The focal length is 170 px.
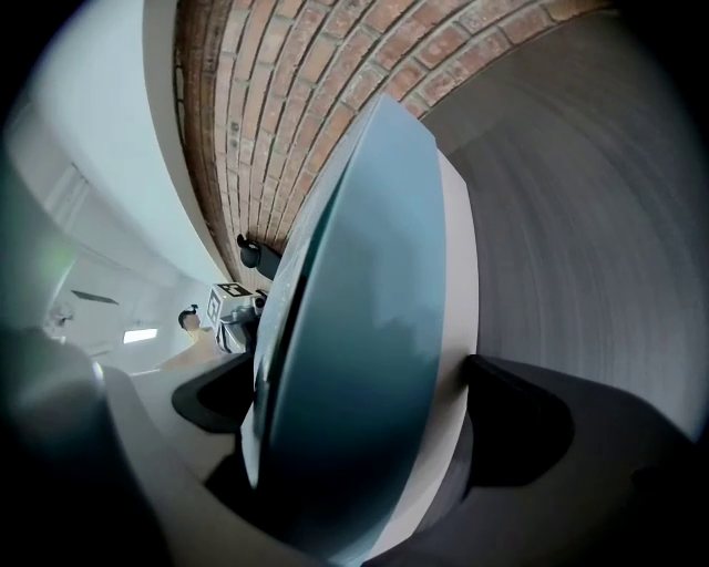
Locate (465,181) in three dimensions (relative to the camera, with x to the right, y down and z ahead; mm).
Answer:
(118, -104, 145)

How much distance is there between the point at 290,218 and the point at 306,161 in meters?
0.346

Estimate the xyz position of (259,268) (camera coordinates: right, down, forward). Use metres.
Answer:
(-0.718, -0.071, 1.153)

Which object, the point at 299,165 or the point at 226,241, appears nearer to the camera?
the point at 299,165

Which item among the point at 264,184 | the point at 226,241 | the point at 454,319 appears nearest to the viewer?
the point at 454,319

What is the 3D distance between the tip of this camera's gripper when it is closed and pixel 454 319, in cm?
7.2

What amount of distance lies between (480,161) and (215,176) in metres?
0.908

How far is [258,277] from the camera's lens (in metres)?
1.978

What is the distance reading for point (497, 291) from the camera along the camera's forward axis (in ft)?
0.309

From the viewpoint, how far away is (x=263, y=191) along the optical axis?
0.603 meters

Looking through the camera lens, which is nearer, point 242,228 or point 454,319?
point 454,319

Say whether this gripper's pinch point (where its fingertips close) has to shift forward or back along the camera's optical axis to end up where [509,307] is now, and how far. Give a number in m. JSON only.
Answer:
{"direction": "back", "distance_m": 0.022}

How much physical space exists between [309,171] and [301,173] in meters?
0.033

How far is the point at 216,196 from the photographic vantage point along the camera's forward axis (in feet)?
2.167

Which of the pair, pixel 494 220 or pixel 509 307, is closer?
pixel 509 307

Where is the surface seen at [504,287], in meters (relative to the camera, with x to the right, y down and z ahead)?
(0.100, 0.006, 0.091)

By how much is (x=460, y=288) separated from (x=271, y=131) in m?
0.599

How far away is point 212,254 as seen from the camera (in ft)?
3.802

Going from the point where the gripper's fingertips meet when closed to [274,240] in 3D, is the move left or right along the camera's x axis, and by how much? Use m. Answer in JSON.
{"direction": "left", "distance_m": 0.510}

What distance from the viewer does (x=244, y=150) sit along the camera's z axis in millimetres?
424

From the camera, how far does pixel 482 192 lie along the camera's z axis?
12.4 cm

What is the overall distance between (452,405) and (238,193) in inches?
36.75

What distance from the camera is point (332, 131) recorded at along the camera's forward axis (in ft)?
1.172

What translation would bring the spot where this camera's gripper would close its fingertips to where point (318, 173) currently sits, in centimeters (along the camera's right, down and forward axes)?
(-11.6, -40.2, 39.1)

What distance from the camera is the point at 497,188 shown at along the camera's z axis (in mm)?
111

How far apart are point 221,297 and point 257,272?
1828mm

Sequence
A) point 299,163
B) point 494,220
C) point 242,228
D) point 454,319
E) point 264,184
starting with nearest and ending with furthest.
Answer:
1. point 454,319
2. point 494,220
3. point 299,163
4. point 264,184
5. point 242,228
